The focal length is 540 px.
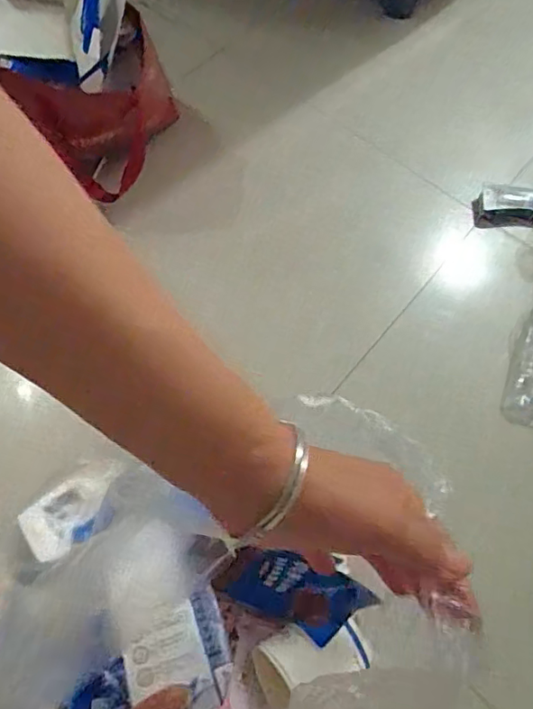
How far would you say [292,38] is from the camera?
1.10 metres

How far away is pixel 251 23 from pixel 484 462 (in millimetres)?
989

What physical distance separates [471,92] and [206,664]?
148.1cm

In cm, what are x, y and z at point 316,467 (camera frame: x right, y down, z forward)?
(2.2, 5.0, 24.2)

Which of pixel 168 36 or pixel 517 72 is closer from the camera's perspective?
pixel 168 36

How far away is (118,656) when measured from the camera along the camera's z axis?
38.5cm

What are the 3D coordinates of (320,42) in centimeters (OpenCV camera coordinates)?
(11.1, -63.6, 109.1)

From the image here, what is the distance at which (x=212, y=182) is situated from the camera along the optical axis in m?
0.96

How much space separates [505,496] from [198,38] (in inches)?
43.68

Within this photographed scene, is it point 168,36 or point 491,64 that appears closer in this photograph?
point 168,36

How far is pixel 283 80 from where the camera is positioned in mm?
1181

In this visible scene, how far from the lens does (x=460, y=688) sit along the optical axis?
0.66 m

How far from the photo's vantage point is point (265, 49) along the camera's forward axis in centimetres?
115.1

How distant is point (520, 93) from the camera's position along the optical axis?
1485 mm

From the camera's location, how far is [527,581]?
68.6 cm

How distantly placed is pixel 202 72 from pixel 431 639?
3.897ft

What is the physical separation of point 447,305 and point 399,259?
0.11 m

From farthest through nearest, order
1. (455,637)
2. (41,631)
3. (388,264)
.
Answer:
1. (388,264)
2. (455,637)
3. (41,631)

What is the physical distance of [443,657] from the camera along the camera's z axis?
2.244 ft

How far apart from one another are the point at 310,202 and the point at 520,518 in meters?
0.58

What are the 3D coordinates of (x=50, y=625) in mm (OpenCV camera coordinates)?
(-174, 218, 439)

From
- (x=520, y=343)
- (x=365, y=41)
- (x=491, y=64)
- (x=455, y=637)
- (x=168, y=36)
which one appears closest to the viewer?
(x=455, y=637)

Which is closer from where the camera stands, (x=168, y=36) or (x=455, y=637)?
(x=455, y=637)
